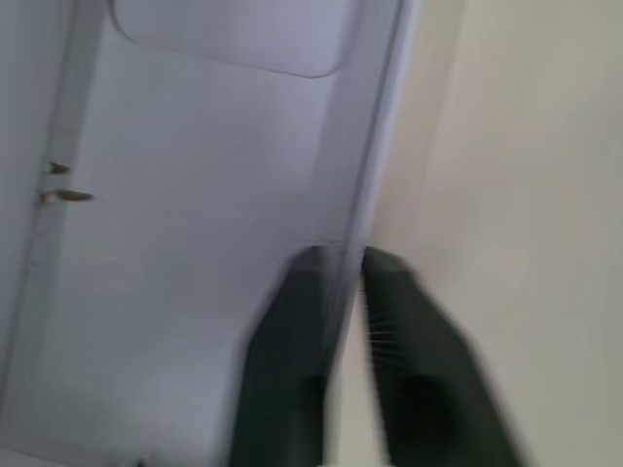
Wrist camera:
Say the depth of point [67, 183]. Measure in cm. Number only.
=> 13.4
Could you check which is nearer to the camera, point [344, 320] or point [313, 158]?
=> point [344, 320]
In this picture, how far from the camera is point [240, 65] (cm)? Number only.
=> 12.8
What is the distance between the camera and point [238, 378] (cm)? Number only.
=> 6.4
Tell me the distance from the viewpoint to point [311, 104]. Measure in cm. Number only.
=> 12.4
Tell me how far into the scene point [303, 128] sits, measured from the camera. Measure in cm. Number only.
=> 12.3
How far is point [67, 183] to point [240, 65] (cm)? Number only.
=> 7.4
